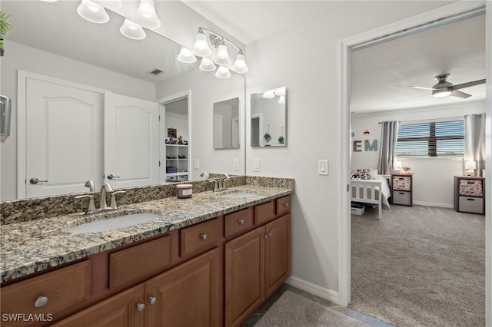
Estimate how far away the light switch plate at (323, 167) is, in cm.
191.1
